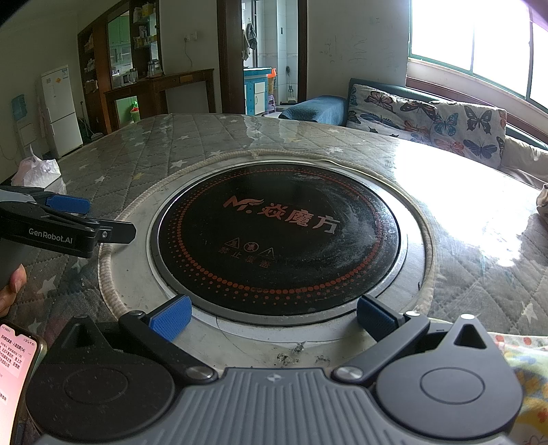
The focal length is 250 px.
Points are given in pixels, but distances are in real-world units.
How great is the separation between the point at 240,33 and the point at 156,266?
9.057ft

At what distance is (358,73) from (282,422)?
210.6 centimetres

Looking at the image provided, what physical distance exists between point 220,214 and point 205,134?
0.929 feet

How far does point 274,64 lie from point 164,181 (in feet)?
14.349

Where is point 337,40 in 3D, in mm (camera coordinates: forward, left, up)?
(1502, -503, 1520)

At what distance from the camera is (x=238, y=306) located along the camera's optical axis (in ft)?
0.536

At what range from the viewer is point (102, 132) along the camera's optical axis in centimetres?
356.3

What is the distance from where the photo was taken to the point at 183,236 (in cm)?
21.9

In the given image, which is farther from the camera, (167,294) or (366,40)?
(366,40)

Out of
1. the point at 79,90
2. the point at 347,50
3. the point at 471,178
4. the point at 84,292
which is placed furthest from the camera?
the point at 79,90

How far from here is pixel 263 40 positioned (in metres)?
3.443

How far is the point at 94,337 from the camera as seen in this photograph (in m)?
0.062

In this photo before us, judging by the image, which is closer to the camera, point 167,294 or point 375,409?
point 375,409

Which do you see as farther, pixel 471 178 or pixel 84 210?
pixel 471 178

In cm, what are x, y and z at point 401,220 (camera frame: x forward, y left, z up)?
(23.8, -13.1, 1.6)

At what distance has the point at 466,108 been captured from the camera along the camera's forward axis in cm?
117.7

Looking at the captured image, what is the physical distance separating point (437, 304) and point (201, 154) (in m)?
0.360

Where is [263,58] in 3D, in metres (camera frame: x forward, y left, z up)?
(3.621, 0.169, 3.086)

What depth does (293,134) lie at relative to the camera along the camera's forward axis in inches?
17.31

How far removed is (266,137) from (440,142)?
1.487 metres

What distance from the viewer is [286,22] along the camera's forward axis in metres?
3.324

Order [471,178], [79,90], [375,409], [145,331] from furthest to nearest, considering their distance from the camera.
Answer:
[79,90]
[471,178]
[145,331]
[375,409]

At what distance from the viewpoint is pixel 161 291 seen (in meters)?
0.172
